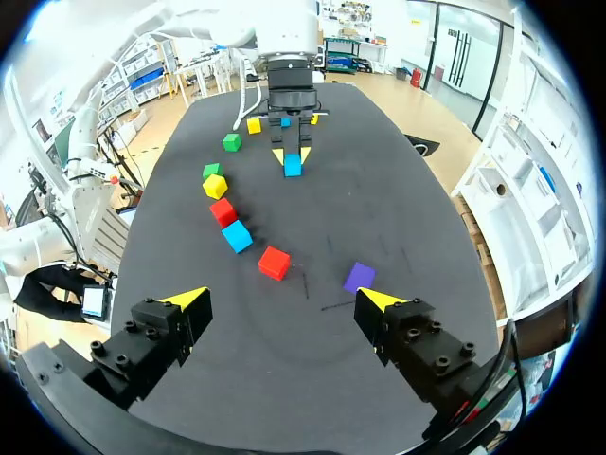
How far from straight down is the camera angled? around 31°
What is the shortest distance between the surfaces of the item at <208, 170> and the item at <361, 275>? around 28.3 centimeters
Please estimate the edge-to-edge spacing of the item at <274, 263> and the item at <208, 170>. around 18.7 centimeters
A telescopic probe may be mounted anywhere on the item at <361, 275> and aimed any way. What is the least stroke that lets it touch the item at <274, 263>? around 7.4 centimeters
